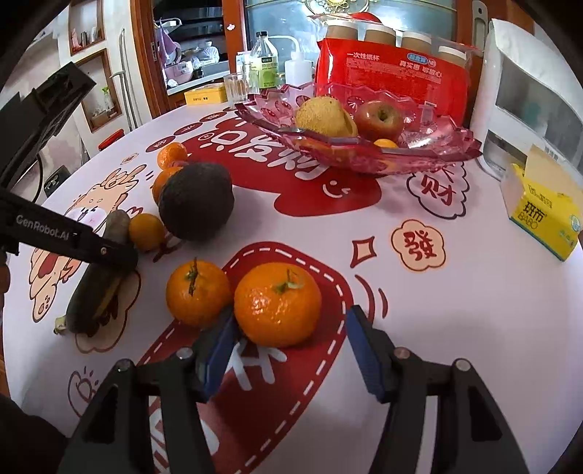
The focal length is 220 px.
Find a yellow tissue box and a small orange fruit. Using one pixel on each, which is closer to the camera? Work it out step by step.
Yellow tissue box: pixel (211, 93), depth ≈ 47.1 cm
Small orange fruit: pixel (278, 298), depth ≈ 9.9 cm
Depths: 9.9 < 47.1
Answer: small orange fruit
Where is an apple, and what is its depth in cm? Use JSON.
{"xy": [377, 119], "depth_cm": 22.0}
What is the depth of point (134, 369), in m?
0.060
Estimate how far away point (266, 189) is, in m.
0.207
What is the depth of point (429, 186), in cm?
20.9
